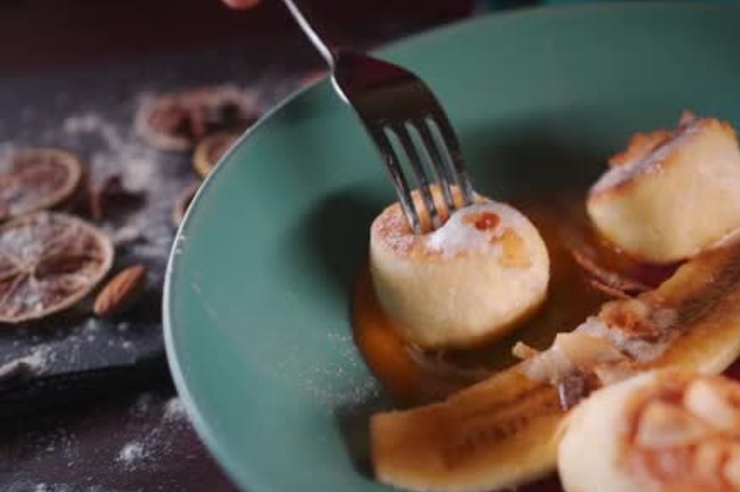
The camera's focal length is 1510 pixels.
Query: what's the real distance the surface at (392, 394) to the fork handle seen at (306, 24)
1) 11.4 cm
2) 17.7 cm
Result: 1) 11.4 cm
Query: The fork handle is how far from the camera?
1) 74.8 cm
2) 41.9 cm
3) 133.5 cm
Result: 2) 41.9 cm
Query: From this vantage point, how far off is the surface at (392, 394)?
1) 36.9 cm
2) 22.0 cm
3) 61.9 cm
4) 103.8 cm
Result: 1) 36.9 cm
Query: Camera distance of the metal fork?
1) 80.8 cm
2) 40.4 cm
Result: 2) 40.4 cm
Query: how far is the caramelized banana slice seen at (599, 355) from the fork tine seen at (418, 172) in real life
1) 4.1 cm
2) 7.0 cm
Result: 2) 7.0 cm
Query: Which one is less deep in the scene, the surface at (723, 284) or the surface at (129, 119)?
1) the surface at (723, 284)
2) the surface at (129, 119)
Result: 1) the surface at (723, 284)
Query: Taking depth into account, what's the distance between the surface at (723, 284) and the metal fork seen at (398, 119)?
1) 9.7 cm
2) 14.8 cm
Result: 1) 9.7 cm
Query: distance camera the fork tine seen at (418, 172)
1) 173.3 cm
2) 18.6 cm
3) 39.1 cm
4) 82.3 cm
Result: 3) 39.1 cm
